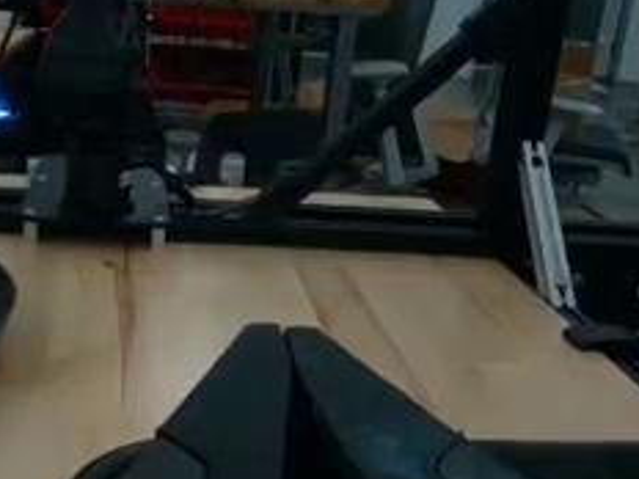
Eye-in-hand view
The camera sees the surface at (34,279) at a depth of 65.2cm.
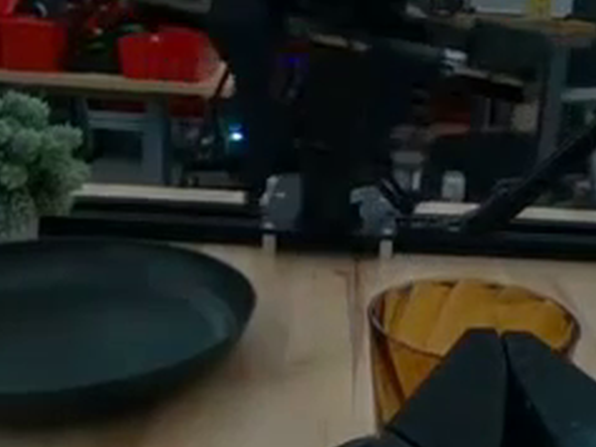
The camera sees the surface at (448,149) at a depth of 268.2cm.
